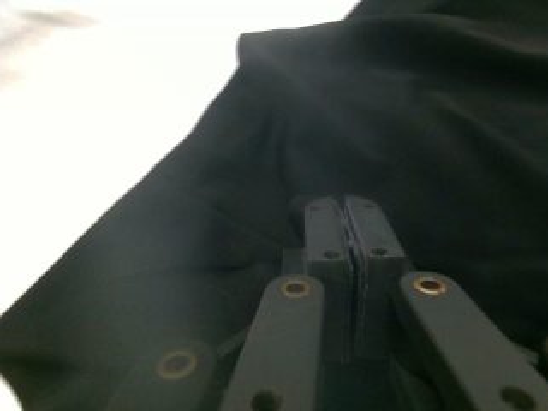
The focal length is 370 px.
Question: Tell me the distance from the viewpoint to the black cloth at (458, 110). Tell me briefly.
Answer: The black cloth at (458, 110) lies at roughly 17.9cm from the camera.

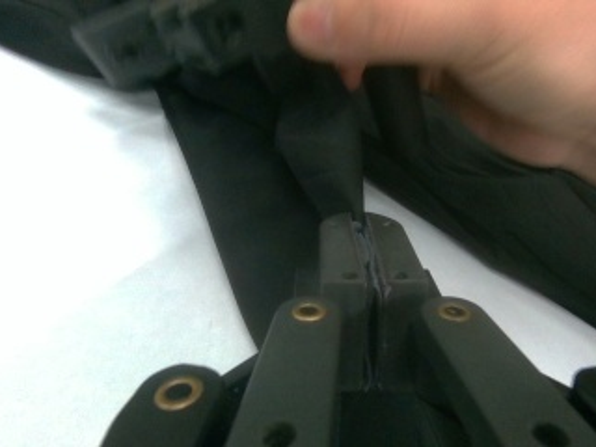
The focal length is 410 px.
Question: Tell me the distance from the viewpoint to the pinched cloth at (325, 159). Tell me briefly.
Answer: The pinched cloth at (325, 159) lies at roughly 15.6cm from the camera.

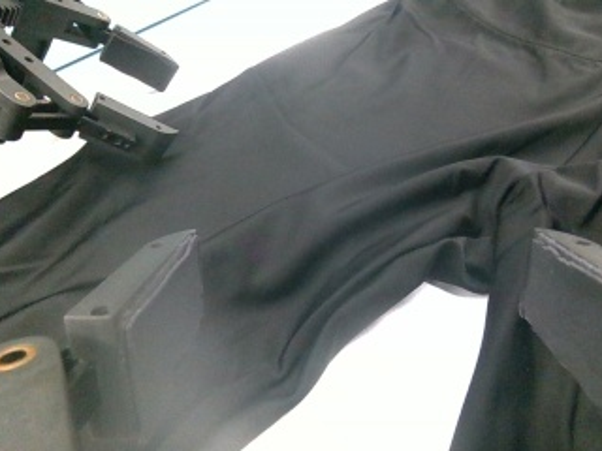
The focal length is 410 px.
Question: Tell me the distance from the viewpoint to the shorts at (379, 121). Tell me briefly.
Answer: The shorts at (379, 121) lies at roughly 21.9cm from the camera.

